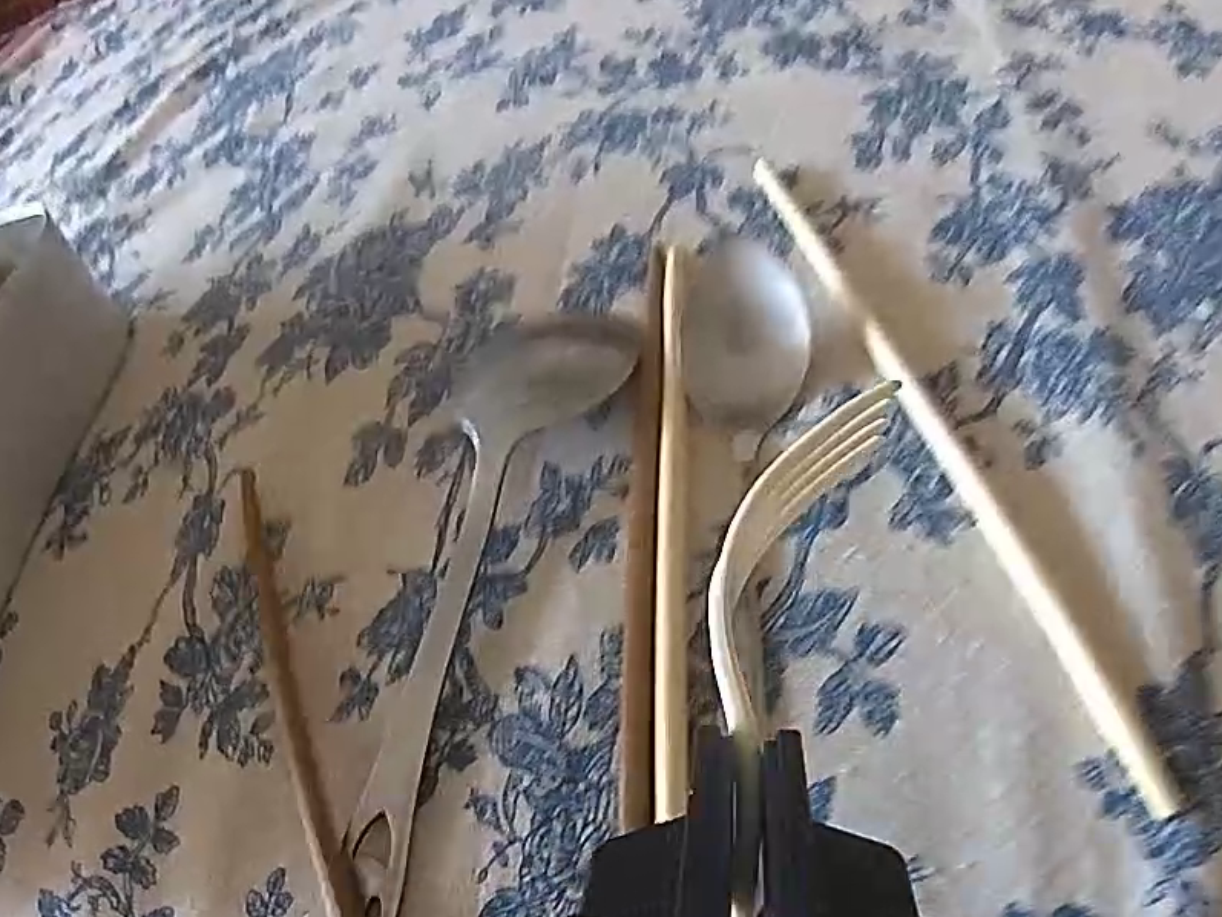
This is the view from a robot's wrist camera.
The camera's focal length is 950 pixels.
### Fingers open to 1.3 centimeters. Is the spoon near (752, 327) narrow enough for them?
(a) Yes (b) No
b

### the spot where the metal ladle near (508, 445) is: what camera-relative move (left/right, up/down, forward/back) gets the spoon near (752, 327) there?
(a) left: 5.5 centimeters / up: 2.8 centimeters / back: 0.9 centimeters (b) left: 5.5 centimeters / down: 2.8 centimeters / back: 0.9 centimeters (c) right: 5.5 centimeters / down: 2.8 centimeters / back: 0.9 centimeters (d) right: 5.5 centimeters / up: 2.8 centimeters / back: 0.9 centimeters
b

